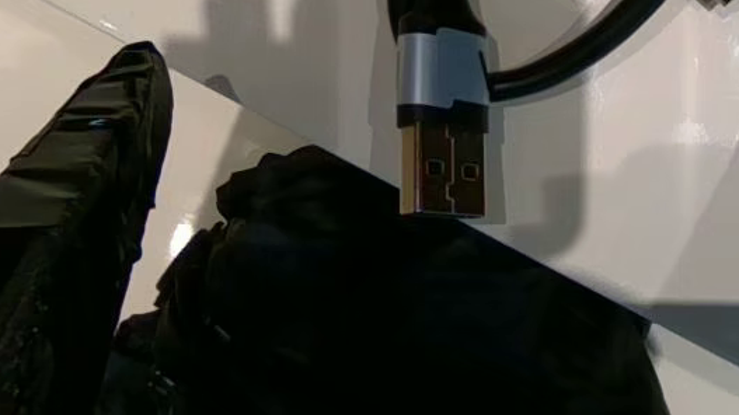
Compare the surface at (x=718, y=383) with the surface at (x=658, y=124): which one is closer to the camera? surface at (x=658, y=124)
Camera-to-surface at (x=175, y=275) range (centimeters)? 22.4
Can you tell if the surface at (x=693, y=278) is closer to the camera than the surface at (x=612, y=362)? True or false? true
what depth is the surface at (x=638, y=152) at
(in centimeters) 13.1
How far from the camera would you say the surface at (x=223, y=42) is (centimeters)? 13.4
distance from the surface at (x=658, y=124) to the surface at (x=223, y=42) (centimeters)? 6.5
